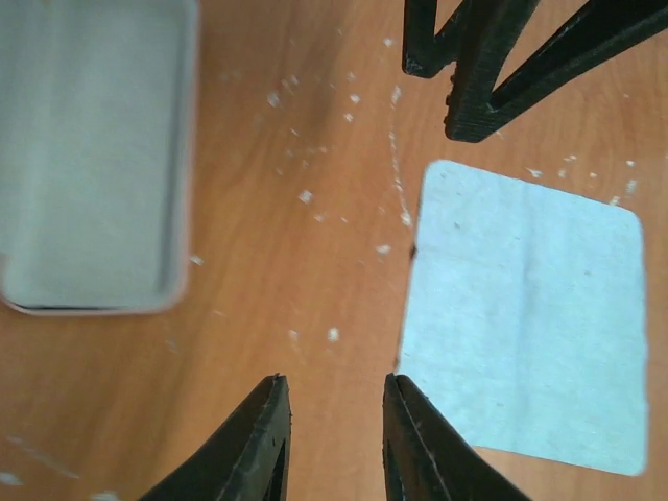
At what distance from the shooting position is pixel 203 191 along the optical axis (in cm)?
19.4

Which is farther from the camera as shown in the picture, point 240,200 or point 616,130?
point 616,130

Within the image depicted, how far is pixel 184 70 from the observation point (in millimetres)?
207

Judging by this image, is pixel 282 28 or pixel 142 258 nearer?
pixel 142 258

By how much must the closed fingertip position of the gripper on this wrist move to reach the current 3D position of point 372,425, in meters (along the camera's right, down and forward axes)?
(0.017, 0.042, 0.086)

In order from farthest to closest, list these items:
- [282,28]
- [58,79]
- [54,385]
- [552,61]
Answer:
[282,28] → [58,79] → [54,385] → [552,61]

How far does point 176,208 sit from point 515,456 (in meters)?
0.195

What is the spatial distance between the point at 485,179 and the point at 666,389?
0.475ft

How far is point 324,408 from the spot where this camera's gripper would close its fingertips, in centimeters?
9.1

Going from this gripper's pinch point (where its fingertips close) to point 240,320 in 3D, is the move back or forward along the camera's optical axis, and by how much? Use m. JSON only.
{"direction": "forward", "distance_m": 0.087}

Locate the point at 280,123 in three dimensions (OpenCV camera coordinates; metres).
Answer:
(-0.026, -0.066, 0.210)

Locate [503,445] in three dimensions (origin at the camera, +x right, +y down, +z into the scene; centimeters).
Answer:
(8.1, 9.0, 18.9)

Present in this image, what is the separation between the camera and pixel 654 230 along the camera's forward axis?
236 mm

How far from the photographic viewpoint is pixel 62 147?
186mm

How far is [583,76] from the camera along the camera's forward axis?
25.5 centimetres

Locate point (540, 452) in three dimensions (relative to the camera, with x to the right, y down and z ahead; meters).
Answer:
(0.099, 0.095, 0.191)

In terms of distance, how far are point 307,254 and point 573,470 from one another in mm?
163

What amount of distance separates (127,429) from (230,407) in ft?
0.134

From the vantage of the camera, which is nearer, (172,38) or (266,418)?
(266,418)

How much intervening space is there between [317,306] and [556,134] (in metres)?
0.177

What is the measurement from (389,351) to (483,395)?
0.050 metres

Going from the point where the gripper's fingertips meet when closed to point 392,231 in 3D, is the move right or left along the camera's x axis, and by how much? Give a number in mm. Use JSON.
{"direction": "right", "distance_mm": 30}

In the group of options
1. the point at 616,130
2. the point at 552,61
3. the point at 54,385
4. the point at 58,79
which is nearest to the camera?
the point at 552,61

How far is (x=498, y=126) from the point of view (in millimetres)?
137

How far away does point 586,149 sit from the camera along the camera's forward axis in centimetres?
24.1

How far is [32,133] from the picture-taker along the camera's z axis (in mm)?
185

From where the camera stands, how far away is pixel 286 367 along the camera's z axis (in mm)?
181
